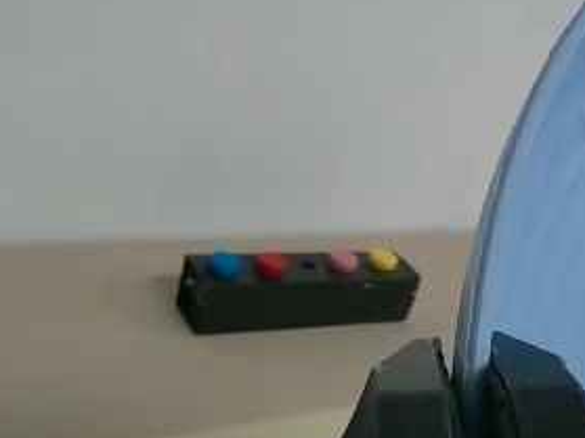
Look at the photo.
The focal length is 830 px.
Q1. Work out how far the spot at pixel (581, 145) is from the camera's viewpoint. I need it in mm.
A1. ~126 mm

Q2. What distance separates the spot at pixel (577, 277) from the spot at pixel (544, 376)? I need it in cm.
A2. ~4.8 cm

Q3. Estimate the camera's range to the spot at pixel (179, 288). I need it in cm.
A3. ~55.0 cm

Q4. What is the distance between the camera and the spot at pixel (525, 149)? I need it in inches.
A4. ~3.8 in

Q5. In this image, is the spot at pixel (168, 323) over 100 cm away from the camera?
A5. no

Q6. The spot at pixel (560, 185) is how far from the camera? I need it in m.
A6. ~0.122 m

